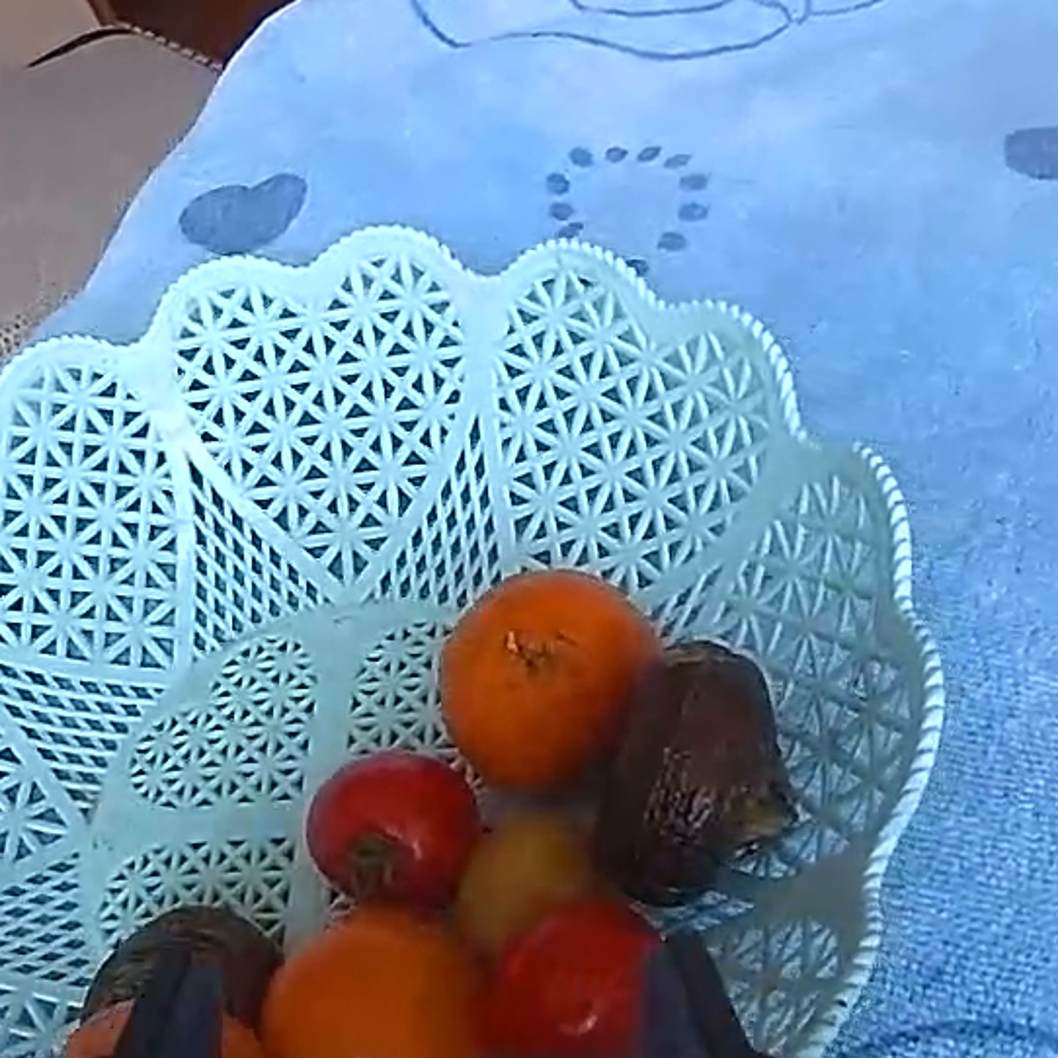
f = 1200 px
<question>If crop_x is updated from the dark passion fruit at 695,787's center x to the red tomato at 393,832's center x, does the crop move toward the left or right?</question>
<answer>Left</answer>
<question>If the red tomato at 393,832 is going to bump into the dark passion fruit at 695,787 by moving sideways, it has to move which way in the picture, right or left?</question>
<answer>Right</answer>
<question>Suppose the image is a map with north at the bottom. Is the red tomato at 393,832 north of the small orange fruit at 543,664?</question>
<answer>Yes</answer>
